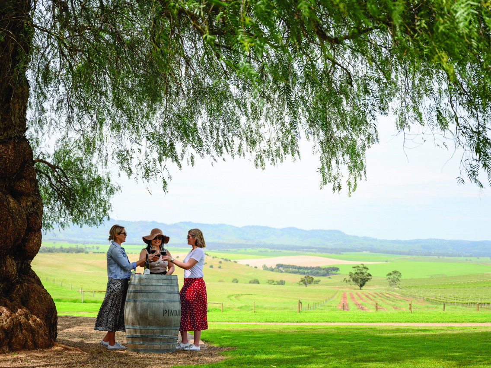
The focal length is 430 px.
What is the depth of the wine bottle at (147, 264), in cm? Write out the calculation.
Endpoints: (146, 253), (146, 274)
True size: about 29.8 cm
Size in pixels = 274 - 253 = 21 px
Distance = focal length * true size / size in pixels = 430 * 29.8 / 21 = 610.2 cm
